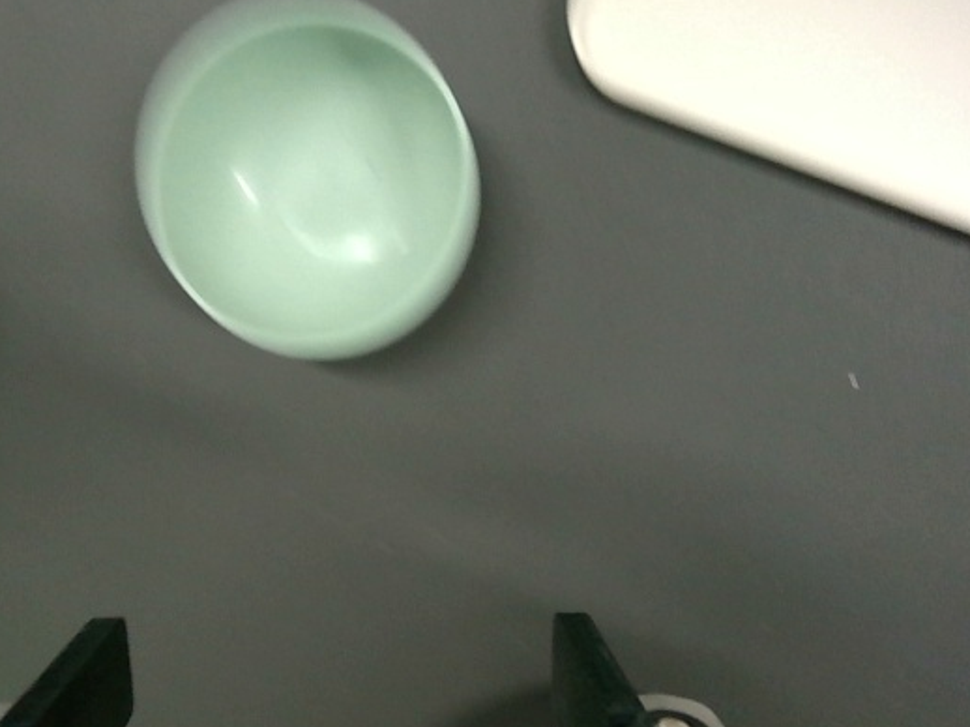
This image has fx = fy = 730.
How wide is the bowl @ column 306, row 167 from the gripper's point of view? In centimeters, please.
About 13.5 cm across.
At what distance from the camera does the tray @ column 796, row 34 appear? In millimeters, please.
The tray @ column 796, row 34 sits about 300 mm away.
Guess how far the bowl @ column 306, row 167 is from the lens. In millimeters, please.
About 337 mm.
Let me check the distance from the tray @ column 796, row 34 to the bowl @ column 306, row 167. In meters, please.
Somewhere around 0.216 m.
